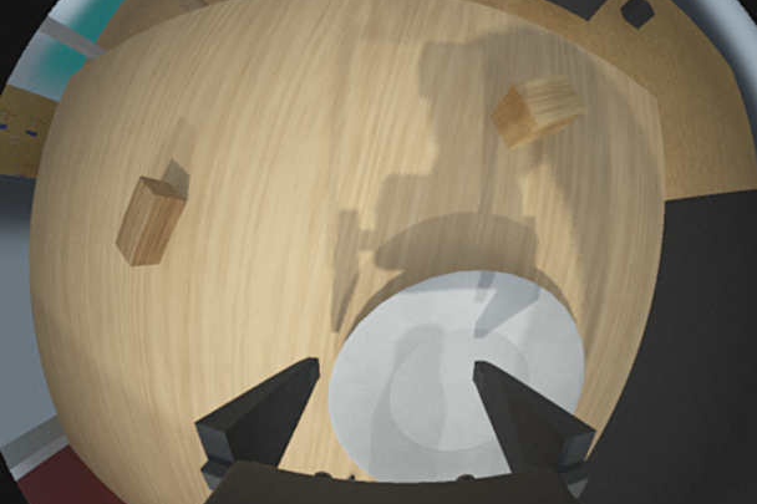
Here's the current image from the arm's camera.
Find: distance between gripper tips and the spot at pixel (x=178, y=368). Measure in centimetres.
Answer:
22.2 centimetres in a straight line.
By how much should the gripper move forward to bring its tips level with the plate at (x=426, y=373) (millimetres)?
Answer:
I'd say 34 millimetres.
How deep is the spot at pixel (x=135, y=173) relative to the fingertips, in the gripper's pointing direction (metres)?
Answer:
Around 0.033 metres forward.
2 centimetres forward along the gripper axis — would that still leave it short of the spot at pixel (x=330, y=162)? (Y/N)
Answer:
Y
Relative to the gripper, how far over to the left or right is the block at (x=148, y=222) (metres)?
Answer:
0.195 metres to the left.
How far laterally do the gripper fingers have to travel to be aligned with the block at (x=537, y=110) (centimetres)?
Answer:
It comes to 8.5 centimetres to the right.
